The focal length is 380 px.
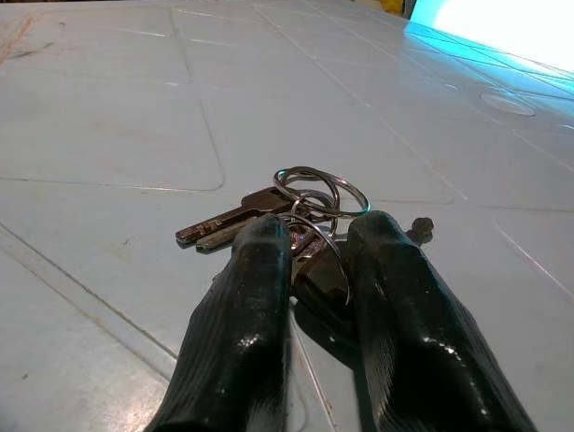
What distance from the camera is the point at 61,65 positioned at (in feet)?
0.71

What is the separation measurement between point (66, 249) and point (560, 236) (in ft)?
0.62

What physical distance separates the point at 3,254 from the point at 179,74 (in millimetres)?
168

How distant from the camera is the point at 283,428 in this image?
79 mm

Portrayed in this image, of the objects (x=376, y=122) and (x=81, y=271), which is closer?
(x=81, y=271)

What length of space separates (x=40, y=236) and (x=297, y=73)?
0.23 meters

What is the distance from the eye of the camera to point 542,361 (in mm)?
104

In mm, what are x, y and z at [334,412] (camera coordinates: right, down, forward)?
(11, 44, 84)

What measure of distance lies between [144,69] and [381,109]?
15.6 centimetres

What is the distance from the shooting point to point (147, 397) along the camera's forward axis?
0.08m

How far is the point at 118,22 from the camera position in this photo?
0.31 meters

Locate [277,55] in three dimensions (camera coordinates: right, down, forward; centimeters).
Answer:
(-0.8, -13.6, 31.9)

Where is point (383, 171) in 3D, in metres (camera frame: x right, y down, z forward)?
(0.046, -0.021, 0.180)

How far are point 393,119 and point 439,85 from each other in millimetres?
136

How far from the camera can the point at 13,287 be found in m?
0.10

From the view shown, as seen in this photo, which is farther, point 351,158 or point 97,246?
point 351,158

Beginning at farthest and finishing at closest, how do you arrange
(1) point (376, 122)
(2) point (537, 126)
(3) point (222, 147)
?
(2) point (537, 126) → (1) point (376, 122) → (3) point (222, 147)

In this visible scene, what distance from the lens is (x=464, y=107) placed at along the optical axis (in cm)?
30.1

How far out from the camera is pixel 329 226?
0.14 metres

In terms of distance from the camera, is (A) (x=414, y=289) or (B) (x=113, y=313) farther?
(B) (x=113, y=313)

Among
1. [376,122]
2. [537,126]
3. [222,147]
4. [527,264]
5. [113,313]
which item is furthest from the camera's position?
[537,126]

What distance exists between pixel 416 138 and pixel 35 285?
0.20 m

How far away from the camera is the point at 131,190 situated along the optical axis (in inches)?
5.35
